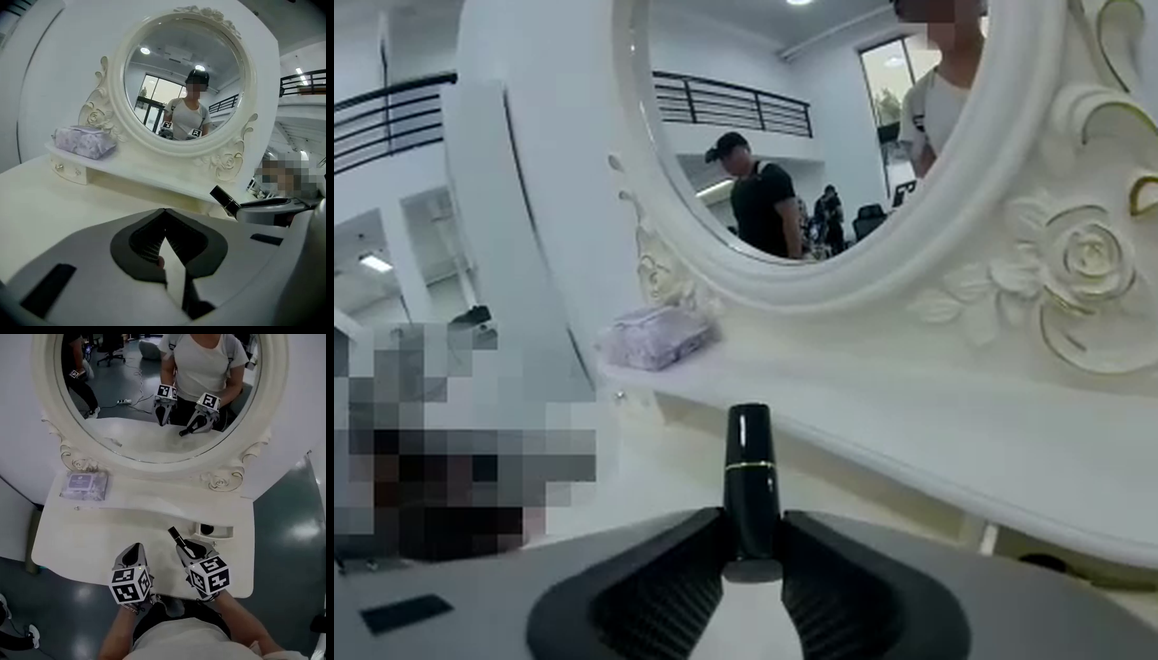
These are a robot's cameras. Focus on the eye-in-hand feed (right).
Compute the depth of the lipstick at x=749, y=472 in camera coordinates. 4.4 inches
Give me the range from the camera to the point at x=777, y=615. 6.3 inches
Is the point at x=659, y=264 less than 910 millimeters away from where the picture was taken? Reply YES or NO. YES
